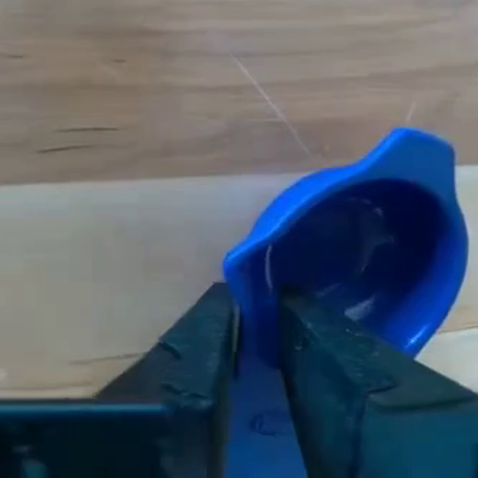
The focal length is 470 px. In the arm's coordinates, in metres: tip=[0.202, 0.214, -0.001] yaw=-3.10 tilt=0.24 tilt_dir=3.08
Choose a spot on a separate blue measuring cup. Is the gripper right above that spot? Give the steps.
Separate blue measuring cup: at (365, 249)
Going straight down, the gripper lands at: (260, 299)
Gap right in the image ≈ 0.029 m
Gap up in the image ≈ 0.007 m
Image right, in the arm's axes = (cos(yaw), sin(yaw)) = (cos(-3.10), sin(-3.10)) = (-0.999, -0.042)
Image up, in the arm's axes = (-sin(yaw), cos(yaw)) = (0.042, -0.999)
Move = gap right * image right + gap up * image up = 0.029 * (-0.999, -0.042) + 0.007 * (0.042, -0.999) = (-0.029, -0.008) m
New position = tip + move = (0.202, 0.214) + (-0.029, -0.008) = (0.173, 0.206) m
Distance to move = sqrt((-0.029)^2 + (-0.008)^2) = 0.030 m
Lined up (within 0.02 m)? 0.030 >= 0.02, so no
